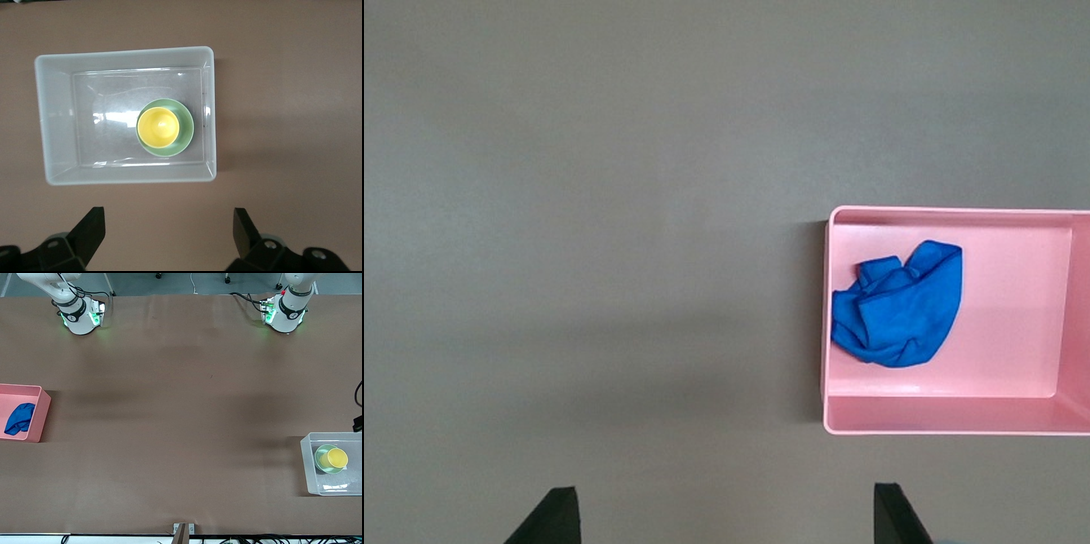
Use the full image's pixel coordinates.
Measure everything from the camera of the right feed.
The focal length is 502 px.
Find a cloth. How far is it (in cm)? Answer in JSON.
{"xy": [900, 303], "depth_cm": 57.6}
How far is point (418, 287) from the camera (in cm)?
61.3
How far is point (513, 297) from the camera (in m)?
0.615
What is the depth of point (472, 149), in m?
0.588
